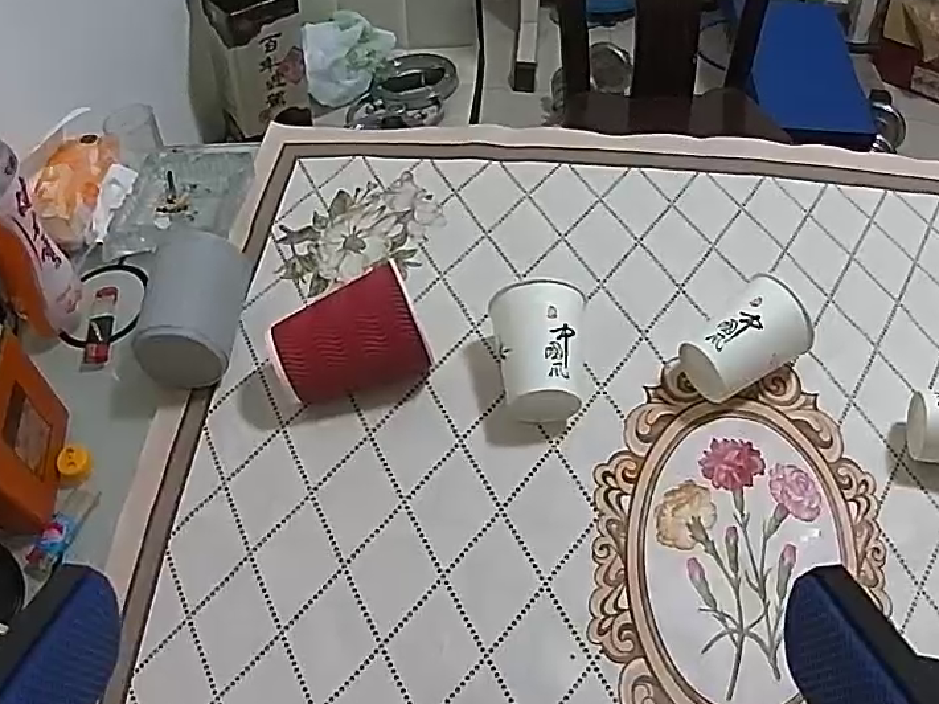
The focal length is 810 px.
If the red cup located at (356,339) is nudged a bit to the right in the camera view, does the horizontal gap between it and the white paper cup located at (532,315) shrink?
yes
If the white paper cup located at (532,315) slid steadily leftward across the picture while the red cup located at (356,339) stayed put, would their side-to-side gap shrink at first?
yes
